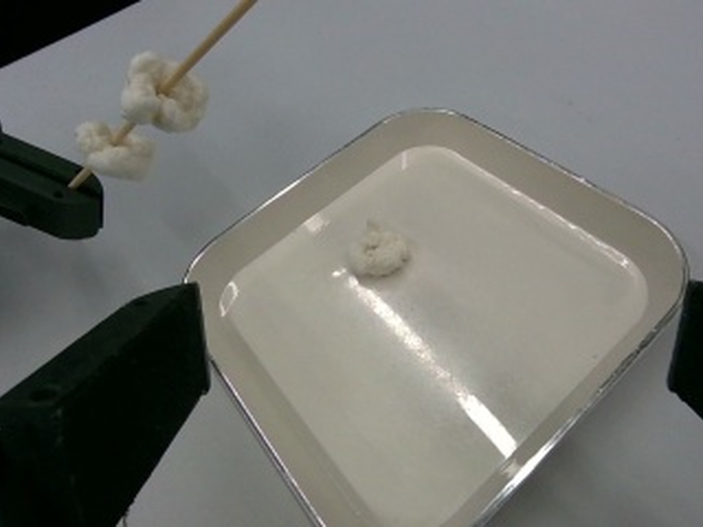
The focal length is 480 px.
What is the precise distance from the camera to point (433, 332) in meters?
0.176

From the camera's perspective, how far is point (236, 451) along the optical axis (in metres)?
0.172

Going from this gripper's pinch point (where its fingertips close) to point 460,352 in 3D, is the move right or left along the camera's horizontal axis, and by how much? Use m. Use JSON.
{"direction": "right", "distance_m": 0.020}

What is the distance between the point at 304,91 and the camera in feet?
0.970

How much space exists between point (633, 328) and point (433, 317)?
0.226 feet

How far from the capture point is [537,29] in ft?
0.901

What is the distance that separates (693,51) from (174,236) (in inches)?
11.09

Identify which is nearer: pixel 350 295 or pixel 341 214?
pixel 350 295

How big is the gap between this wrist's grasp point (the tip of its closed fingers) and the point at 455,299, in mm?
74

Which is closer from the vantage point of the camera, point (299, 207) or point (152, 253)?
point (299, 207)

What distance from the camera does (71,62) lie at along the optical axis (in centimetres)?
40.2

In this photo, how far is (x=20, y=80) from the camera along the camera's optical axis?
40.5 cm

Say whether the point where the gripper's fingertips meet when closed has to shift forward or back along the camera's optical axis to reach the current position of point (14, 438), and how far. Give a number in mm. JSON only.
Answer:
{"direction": "back", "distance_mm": 54}

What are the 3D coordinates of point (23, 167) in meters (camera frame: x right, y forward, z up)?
(-0.118, 0.181, 0.034)

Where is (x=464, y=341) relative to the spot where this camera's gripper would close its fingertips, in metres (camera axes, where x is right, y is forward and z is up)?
(0.022, 0.059, -0.022)

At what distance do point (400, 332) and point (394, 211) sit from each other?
6.2 cm

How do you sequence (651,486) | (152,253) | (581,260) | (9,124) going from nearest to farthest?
(651,486)
(581,260)
(152,253)
(9,124)

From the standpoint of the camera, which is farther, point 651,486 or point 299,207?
point 299,207

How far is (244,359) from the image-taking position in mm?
191

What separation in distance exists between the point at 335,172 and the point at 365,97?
0.075 metres

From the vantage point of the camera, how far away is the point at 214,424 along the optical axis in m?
0.181

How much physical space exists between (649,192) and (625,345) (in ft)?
0.256

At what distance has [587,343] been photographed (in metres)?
0.157

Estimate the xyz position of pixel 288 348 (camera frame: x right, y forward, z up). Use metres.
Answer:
(-0.024, 0.189, -0.033)

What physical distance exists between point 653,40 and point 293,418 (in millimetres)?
264

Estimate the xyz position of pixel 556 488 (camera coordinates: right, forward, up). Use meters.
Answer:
(0.062, 0.138, -0.068)

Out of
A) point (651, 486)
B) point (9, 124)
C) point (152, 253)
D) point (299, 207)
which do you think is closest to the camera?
point (651, 486)
